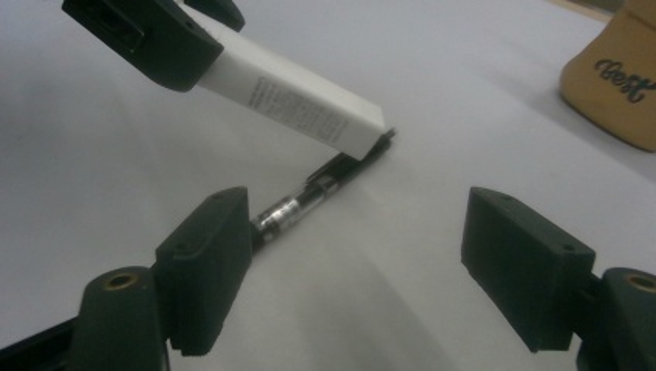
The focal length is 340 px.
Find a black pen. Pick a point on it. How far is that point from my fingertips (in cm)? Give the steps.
Where the fingertips would meet: at (354, 205), depth: about 11.2 cm
Black pen: at (342, 167), depth: about 16.5 cm
Forward = object depth - fingertip depth = 16.5 - 11.2 = 5.3 cm
Right of the fingertips: about -0.1 cm
Down from the fingertips: about -1.5 cm
Straight-line distance = sqrt(forward^2 + right^2 + down^2) = sqrt(5.3^2 + (-0.1)^2 + (-1.5)^2) = 5.5 cm
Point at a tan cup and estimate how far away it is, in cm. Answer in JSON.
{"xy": [608, 74], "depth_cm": 19.4}
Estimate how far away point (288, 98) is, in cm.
12.5
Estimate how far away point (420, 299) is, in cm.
13.2
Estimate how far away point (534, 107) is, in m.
0.22
